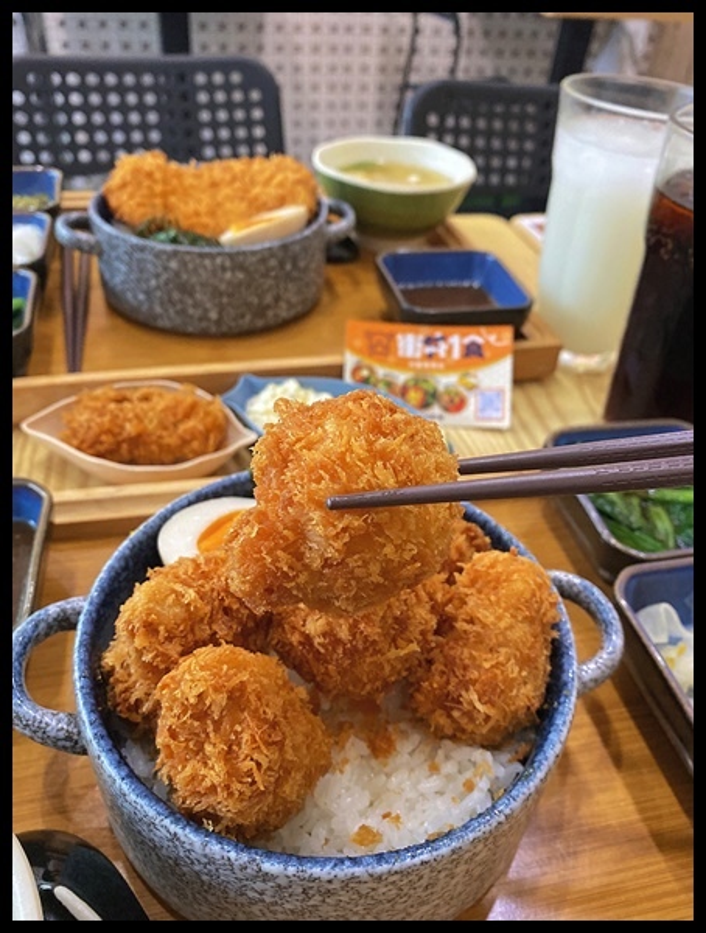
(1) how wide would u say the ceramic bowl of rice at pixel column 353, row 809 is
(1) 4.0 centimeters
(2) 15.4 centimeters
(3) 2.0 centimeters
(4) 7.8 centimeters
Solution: 2
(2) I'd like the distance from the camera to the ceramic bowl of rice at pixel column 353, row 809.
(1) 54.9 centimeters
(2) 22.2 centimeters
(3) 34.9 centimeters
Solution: 3
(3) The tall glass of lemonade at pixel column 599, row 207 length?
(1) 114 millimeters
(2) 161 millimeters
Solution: 2
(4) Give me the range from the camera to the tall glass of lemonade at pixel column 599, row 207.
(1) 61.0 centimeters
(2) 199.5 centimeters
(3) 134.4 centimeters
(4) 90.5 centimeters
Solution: 1
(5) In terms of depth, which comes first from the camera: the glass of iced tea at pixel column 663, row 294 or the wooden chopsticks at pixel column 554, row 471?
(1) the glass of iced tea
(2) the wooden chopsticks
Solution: 2
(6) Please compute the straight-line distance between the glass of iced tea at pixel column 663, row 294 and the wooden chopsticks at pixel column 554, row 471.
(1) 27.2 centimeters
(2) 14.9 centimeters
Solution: 1
